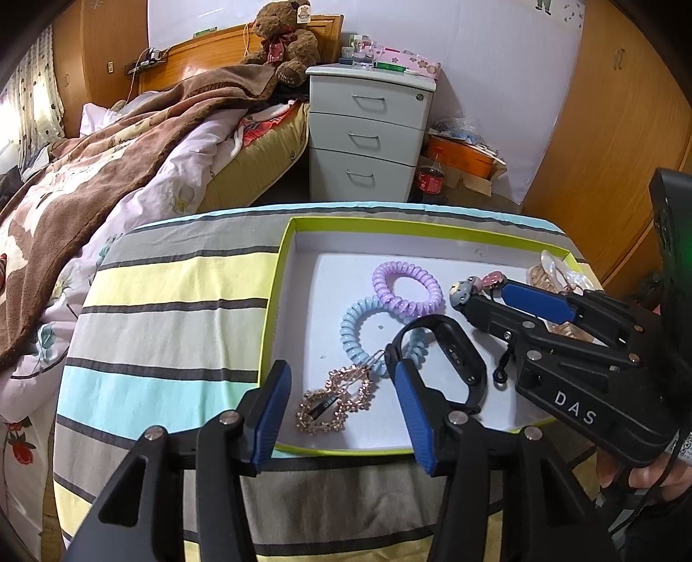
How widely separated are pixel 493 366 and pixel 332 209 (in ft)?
0.628

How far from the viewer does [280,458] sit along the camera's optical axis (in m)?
0.121

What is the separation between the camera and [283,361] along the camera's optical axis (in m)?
0.118

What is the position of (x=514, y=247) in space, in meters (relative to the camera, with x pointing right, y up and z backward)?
(0.157, 0.045, -0.203)

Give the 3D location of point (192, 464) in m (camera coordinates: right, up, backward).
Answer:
(-0.048, -0.054, -0.063)

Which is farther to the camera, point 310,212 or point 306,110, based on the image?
point 306,110

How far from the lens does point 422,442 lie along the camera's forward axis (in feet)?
0.240

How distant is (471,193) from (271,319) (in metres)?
1.126

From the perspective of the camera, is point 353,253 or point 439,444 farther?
point 353,253

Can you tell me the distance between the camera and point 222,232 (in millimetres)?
217

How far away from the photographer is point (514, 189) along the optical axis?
1108 mm

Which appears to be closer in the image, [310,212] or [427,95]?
[310,212]

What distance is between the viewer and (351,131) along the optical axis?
2.484ft

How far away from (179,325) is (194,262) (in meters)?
0.059

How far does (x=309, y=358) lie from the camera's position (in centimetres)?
15.5

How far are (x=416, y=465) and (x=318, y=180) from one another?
99.7 cm

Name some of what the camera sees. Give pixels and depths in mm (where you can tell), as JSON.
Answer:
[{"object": "bed", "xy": [108, 173]}, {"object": "gold clip", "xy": [337, 400], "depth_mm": 140}, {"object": "striped cloth", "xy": [164, 303], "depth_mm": 171}]

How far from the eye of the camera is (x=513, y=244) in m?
0.201
